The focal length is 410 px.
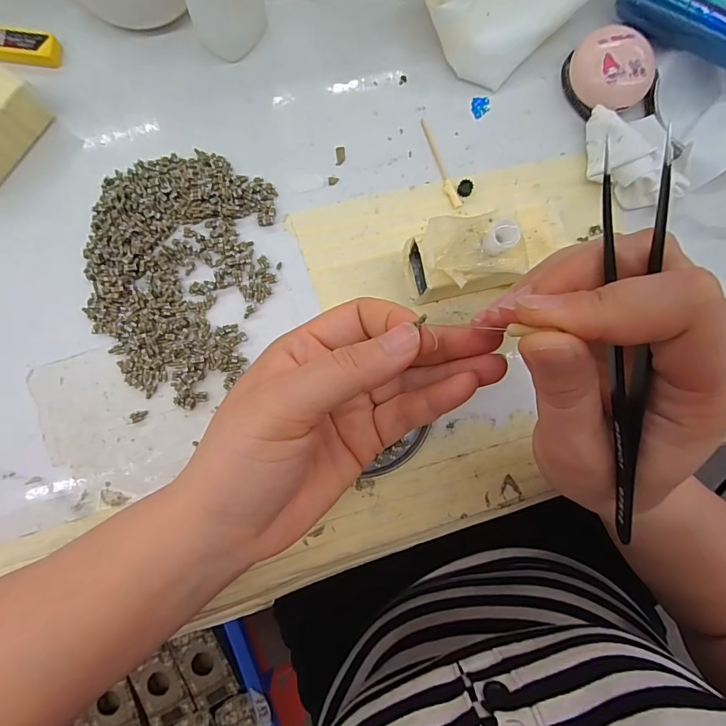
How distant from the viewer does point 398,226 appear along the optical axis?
0.246m

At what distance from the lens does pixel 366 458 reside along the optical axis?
0.187 meters

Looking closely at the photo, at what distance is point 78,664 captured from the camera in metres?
0.156

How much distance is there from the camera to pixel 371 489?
0.752 feet

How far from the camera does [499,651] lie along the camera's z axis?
22.2 centimetres

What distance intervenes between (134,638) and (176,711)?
426 mm

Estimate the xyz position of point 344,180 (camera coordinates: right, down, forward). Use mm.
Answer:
(-11, -109, 249)

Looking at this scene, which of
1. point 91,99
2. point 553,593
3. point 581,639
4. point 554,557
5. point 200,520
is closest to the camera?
point 200,520

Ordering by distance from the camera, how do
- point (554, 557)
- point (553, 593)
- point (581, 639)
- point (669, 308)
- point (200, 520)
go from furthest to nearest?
point (554, 557) → point (553, 593) → point (581, 639) → point (200, 520) → point (669, 308)

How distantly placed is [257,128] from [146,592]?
247mm

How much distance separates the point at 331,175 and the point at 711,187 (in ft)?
0.781

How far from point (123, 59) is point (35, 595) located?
11.19 inches

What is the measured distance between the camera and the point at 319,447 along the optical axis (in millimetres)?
181

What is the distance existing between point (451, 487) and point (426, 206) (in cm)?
16.6

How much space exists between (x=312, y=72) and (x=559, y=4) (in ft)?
0.507

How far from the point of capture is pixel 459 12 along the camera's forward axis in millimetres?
233

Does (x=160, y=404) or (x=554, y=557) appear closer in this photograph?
(x=160, y=404)

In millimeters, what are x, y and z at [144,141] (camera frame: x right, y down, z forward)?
(-127, -129, 243)

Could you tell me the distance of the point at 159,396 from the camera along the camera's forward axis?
22.9 cm

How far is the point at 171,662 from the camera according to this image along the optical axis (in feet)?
1.517

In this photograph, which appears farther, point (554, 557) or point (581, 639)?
point (554, 557)

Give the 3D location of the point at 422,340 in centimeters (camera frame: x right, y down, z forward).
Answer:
(2.2, -0.8, 15.4)

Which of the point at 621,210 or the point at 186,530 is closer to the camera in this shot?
the point at 186,530
